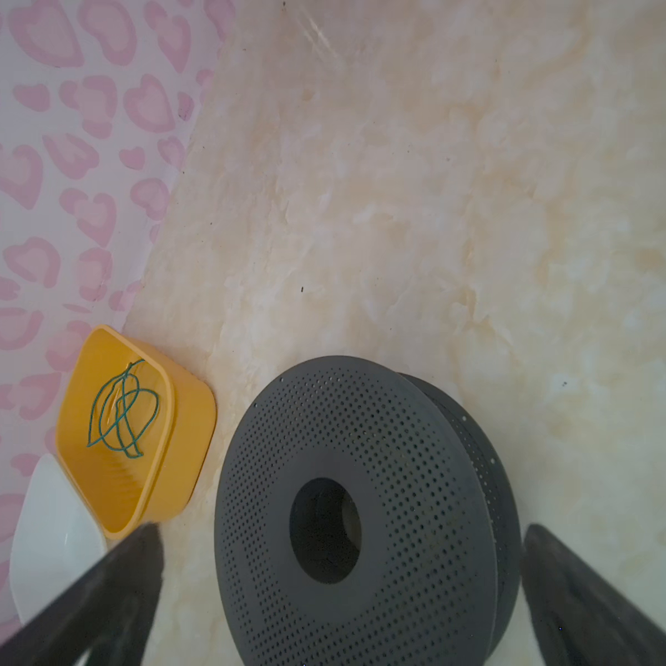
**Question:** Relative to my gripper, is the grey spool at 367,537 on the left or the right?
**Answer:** right

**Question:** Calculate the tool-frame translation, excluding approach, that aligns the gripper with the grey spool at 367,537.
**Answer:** 0.7 in right and 4.0 in down

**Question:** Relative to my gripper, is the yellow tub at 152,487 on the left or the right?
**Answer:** left

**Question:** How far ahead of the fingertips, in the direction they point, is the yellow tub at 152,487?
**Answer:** 7.6 in

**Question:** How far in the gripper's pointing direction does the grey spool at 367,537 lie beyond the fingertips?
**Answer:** 3.0 in

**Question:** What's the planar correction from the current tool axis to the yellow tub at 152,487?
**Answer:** 6.6 in left and 7.4 in down

